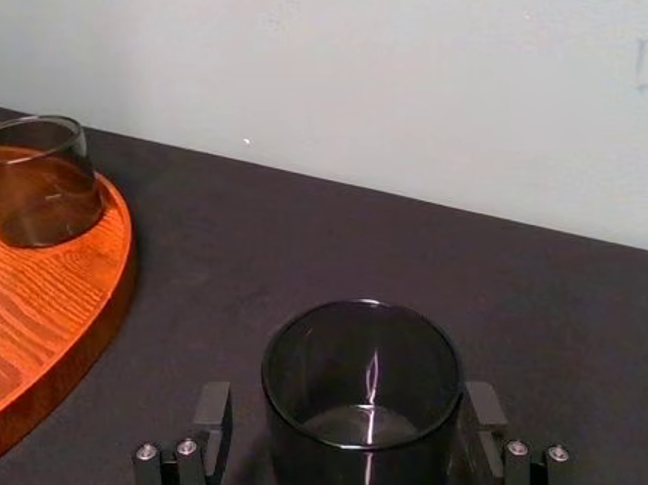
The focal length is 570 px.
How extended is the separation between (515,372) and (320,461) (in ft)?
0.405

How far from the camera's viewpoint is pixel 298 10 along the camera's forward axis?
0.373 meters

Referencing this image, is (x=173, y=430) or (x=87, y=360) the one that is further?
(x=87, y=360)

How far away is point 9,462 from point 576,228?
0.329 m

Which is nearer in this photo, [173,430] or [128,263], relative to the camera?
[173,430]

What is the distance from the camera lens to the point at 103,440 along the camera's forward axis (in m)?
0.235

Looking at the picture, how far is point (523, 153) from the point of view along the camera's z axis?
352mm

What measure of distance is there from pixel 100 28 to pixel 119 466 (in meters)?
0.368

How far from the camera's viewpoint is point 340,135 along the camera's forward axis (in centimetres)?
40.7

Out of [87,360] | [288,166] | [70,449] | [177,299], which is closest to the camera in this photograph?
[70,449]

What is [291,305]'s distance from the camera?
30.4cm

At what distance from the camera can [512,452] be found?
15.0 cm

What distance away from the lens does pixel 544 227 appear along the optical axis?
0.370 m

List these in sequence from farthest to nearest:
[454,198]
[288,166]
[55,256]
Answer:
[288,166] → [454,198] → [55,256]

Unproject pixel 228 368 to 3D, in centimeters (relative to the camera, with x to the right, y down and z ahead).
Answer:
(-4.4, 5.8, 26.7)

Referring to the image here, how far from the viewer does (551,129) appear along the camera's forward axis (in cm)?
33.8

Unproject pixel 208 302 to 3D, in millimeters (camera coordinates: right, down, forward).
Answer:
(-61, 32, 306)

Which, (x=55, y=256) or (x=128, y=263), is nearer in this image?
(x=128, y=263)

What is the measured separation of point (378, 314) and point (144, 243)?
0.664 ft

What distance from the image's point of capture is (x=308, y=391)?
210 millimetres

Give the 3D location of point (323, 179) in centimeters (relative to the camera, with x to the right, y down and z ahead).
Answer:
(0.0, -4.7, 42.2)

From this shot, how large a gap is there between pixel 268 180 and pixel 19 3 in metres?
0.284

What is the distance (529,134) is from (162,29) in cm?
28.1
